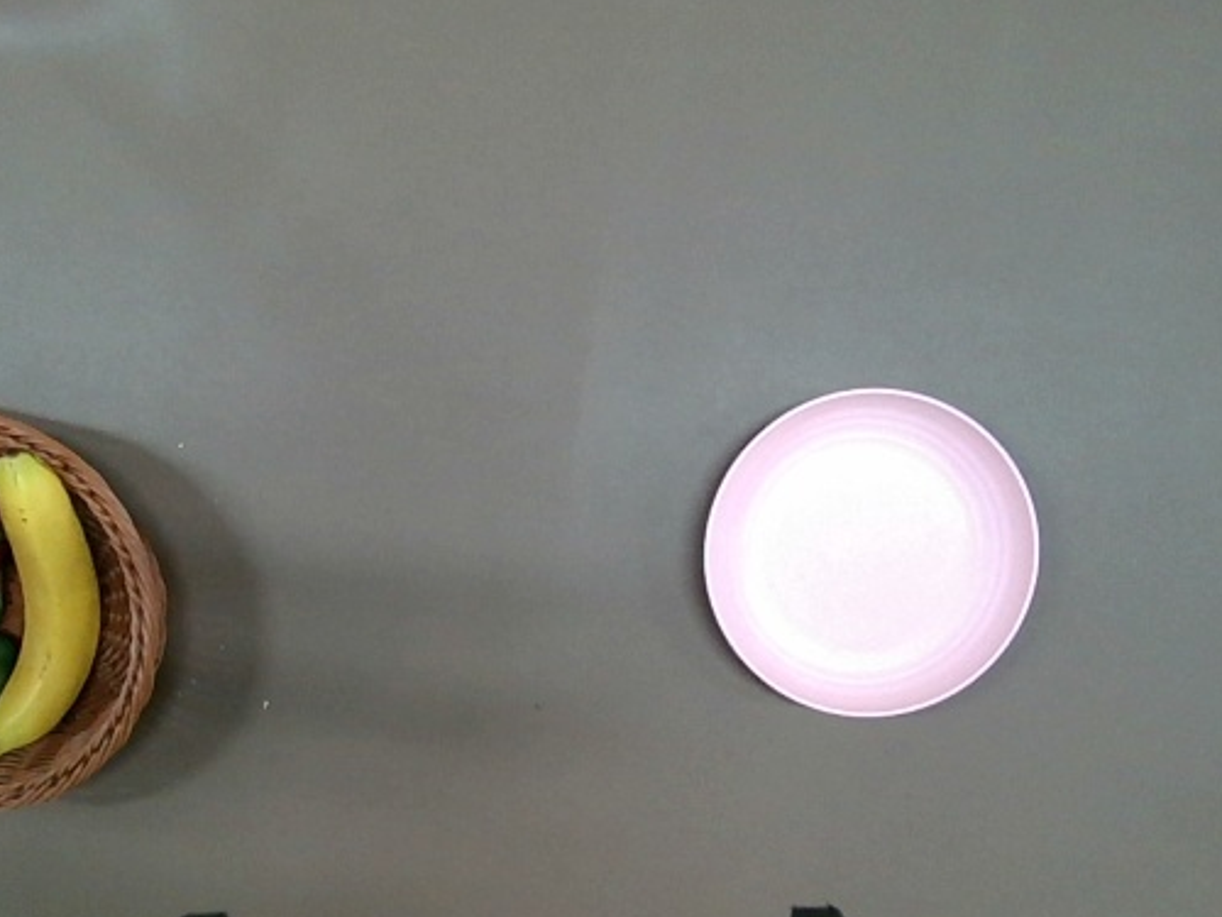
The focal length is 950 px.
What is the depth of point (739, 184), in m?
0.57
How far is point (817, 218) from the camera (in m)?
0.57
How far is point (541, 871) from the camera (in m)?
0.63
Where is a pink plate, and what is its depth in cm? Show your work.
Pixel: (868, 556)
Opposite edges: (702, 553), (1039, 553)
Apparent span = 1039 - 702 = 337 px
Physical span: about 20.0 cm
Depth = focal length * physical span / apparent span = 950 * 20.0 / 337 = 56.4 cm
